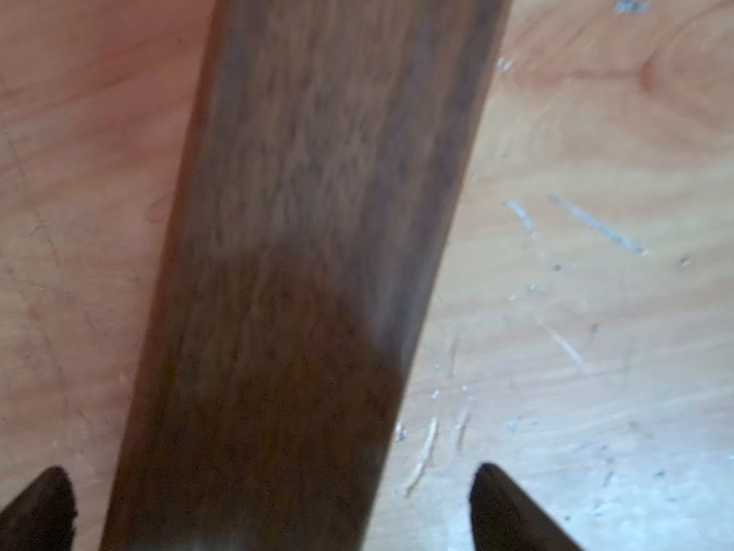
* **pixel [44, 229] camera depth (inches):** 5.9
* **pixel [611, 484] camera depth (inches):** 7.2
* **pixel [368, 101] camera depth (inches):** 3.0
